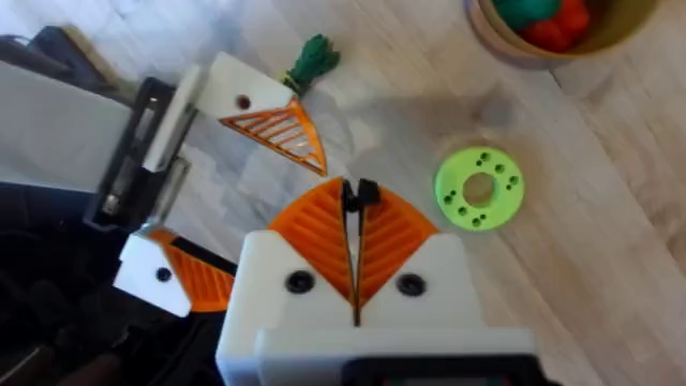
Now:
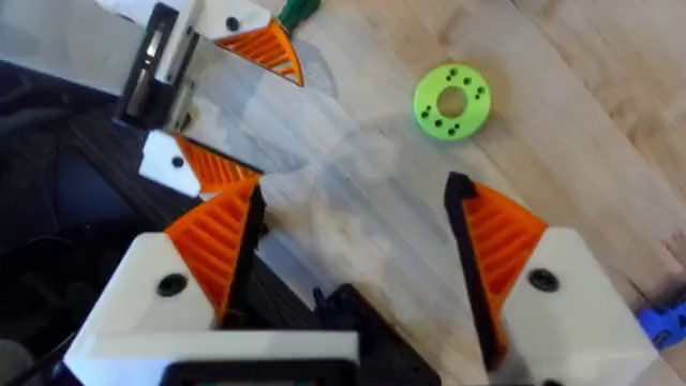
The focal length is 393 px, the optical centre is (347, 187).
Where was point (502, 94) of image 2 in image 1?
[535, 185]
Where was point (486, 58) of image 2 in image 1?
[521, 141]
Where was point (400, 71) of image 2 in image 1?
[423, 145]
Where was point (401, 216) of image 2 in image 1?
hidden
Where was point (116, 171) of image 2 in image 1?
hidden
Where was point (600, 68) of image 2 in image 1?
[646, 166]
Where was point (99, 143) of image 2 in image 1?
hidden
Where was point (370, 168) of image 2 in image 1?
hidden
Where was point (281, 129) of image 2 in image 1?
[281, 194]
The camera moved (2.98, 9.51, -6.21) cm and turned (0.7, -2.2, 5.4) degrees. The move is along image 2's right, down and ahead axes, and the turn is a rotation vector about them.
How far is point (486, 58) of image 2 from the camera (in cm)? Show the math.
In image 1: (521, 141)
Lens distortion: small
With the camera's turn undone = (521, 141) rotated by (-0.7, 2.2, -5.4) degrees = (534, 128)
Parallax in y = 128 − 58 = 70 px
Pixels from centre = 128 − 187 = -59 px
Depth = (focal length × move down − pixels from centre × move ahead) / parallax = (393 × 9.51 − (-59) × (-6.21)) / 70 = (3737.43 − 366.39) / 70 = 3371.04 / 70 = 48.2 cm
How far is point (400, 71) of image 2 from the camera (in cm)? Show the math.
In image 1: (423, 145)
Lens distortion: small
With the camera's turn undone = (423, 145) rotated by (-0.7, 2.2, -5.4) degrees = (435, 142)
Parallax in y = 142 − 71 = 71 px
Pixels from centre = 142 − 187 = -45 px
Depth = (focal length × move down − pixels from centre × move ahead) / parallax = (393 × 9.51 − (-45) × (-6.21)) / 71 = (3737.43 − 279.45) / 71 = 3457.98 / 71 = 48.7 cm
